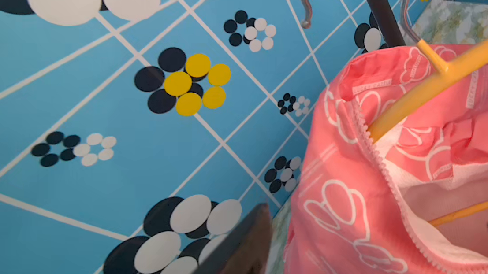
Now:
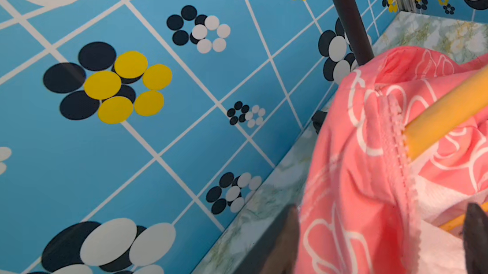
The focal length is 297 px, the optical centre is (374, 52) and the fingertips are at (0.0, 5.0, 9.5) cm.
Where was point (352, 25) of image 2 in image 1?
[383, 18]
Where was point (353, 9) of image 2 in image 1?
[384, 3]
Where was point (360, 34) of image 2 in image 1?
[391, 25]
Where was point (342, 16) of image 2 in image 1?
[374, 10]
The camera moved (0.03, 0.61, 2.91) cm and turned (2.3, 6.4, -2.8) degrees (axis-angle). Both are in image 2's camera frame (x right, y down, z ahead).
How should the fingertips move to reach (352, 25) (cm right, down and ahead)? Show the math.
Match in image 1: (383, 18)
Lens distortion: small
Corrected for the turn = (383, 18) rotated by (-2.3, -6.4, 2.8) degrees = (351, 30)
Shift in y = 30 - 25 = 5 px, too small to triangulate
Estimated depth ≈ 33.0 cm
Right of the camera ≈ -2.5 cm
Down from the camera ≈ -2.8 cm
From the fingertips = (right, down, depth) - fingertips = (-2.5, -2.8, 33.0) - (0.0, 5.0, 9.5) = (-2.5, -7.8, 23.5) cm
Would closing now pinch that exact spot? no
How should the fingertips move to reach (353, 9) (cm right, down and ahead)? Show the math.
Match in image 1: (384, 3)
Lens distortion: small
Corrected for the turn = (384, 3) rotated by (-2.3, -6.4, 2.8) degrees = (353, 15)
Shift in y = 15 - 9 = 6 px, too small to triangulate
Estimated depth ≈ 32.3 cm
Right of the camera ≈ -2.3 cm
Down from the camera ≈ -4.4 cm
From the fingertips = (right, down, depth) - fingertips = (-2.3, -4.4, 32.3) - (0.0, 5.0, 9.5) = (-2.3, -9.4, 22.8) cm
Would closing now pinch that exact spot? no
